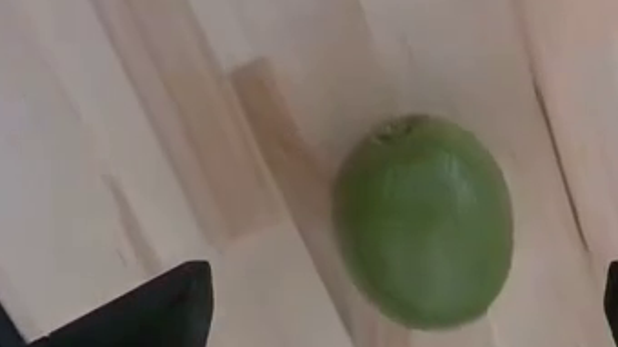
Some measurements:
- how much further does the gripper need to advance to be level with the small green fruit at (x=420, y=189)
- 1.7 in
